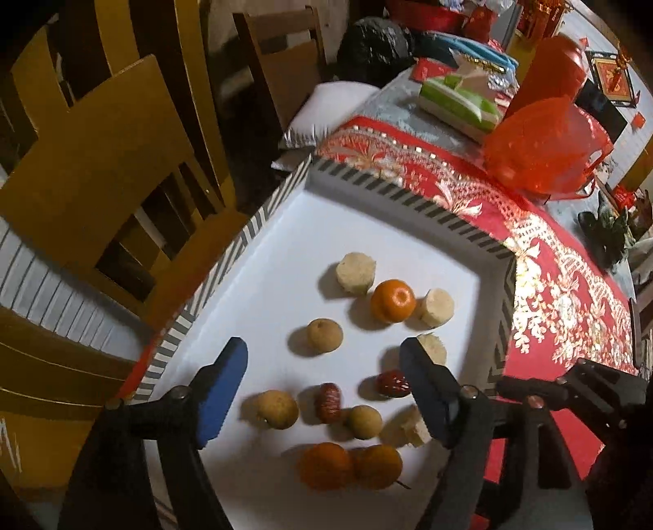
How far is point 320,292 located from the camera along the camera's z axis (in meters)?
0.200

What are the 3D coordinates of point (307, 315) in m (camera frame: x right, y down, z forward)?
(-0.013, 0.032, 0.190)

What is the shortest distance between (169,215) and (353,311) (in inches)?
25.64

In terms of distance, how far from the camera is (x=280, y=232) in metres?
0.221

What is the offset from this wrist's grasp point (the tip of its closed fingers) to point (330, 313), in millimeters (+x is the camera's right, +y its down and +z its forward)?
(5, -5, 62)

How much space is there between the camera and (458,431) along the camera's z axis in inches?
2.29

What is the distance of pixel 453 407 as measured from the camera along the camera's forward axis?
0.215ft

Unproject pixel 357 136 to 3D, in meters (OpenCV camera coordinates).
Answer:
(0.045, -0.188, 0.302)

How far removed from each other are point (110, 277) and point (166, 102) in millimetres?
409

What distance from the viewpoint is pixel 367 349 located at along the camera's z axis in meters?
0.182

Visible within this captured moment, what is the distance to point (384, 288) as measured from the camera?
0.582ft

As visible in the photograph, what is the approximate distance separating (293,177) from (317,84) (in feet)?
2.471

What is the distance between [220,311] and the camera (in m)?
0.185

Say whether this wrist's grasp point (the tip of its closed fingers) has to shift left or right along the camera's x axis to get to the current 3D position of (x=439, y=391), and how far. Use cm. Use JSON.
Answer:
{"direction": "right", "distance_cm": 4.0}

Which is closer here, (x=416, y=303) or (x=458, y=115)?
(x=416, y=303)

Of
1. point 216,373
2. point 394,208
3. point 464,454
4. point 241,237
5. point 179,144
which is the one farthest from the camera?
point 179,144

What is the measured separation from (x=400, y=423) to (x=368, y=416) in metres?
0.037

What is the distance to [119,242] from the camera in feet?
1.452

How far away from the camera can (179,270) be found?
56.7cm

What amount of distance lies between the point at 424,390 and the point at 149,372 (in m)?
0.162

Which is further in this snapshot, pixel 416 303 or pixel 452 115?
pixel 452 115

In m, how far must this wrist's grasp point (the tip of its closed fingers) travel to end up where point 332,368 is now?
0.055

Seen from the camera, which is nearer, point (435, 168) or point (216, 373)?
point (216, 373)

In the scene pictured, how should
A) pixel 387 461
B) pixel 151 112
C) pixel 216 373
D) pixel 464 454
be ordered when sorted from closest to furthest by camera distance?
pixel 464 454 < pixel 216 373 < pixel 387 461 < pixel 151 112

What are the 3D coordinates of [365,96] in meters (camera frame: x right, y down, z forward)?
(0.127, -0.550, 0.627)

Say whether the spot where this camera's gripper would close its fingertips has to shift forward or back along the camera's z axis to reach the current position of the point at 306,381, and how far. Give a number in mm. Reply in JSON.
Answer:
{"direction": "forward", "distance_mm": 38}

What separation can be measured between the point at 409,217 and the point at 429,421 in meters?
0.193
